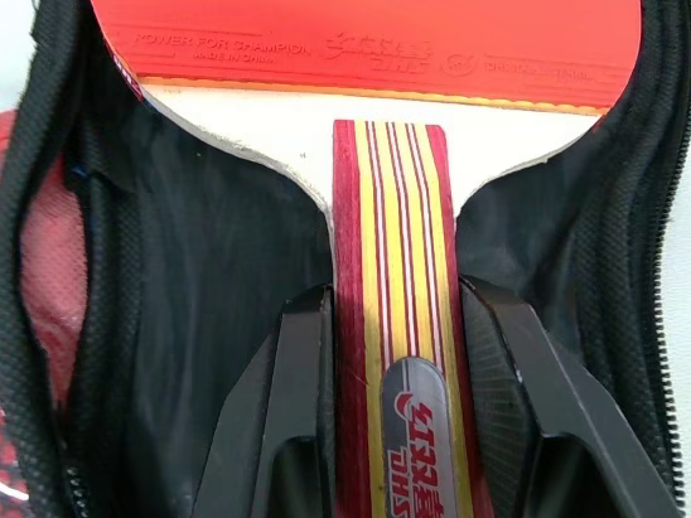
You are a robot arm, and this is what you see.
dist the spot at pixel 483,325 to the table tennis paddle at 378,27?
7.6 cm
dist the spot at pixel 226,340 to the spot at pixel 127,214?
3.8 cm
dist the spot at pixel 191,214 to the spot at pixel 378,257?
5.1 cm
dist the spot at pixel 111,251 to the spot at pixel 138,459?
4.4 cm
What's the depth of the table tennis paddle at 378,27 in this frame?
11.6 cm
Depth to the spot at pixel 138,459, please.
9.6 cm
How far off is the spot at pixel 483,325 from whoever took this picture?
8.0 cm
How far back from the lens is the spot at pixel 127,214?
11.4 cm
